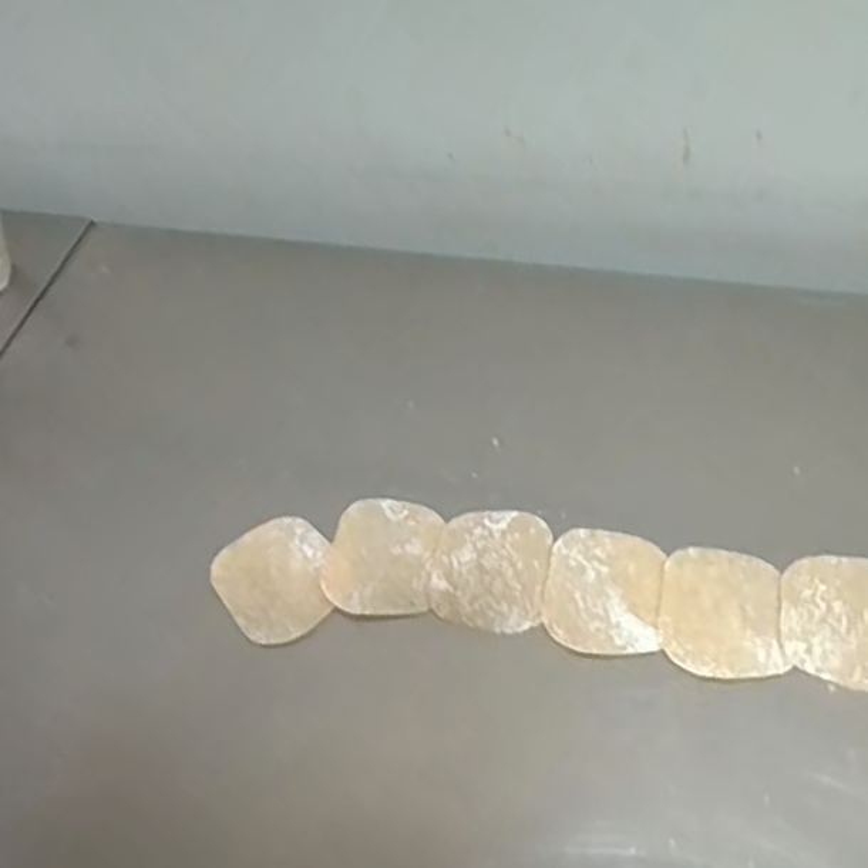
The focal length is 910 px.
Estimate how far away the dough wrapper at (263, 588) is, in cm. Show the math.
Edge pixels: (273, 518), (272, 646)
True size ≈ 8.1 cm
Apparent size = √((273 − 272)² + (646 − 518)²) = 128 px
Distance = focal length × true size ÷ apparent size = 910 × 8.1 ÷ 128 = 57.6 cm
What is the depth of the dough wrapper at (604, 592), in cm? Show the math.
Edge pixels: (604, 530), (604, 656)
True size ≈ 7.6 cm
Apparent size = 656 − 530 = 126 px
Distance = focal length × true size ÷ apparent size = 910 × 7.6 ÷ 126 = 54.9 cm
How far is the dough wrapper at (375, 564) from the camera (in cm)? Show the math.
Edge pixels: (327, 598), (443, 520)
True size ≈ 9.0 cm
Apparent size = √((443 − 327)² + (598 − 520)²) = 140 px
Distance = focal length × true size ÷ apparent size = 910 × 9.0 ÷ 140 = 58.5 cm
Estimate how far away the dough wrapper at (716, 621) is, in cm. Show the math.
Edge pixels: (659, 613), (779, 613)
True size ≈ 7.1 cm
Apparent size = 779 − 659 = 120 px
Distance = focal length × true size ÷ apparent size = 910 × 7.1 ÷ 120 = 53.8 cm
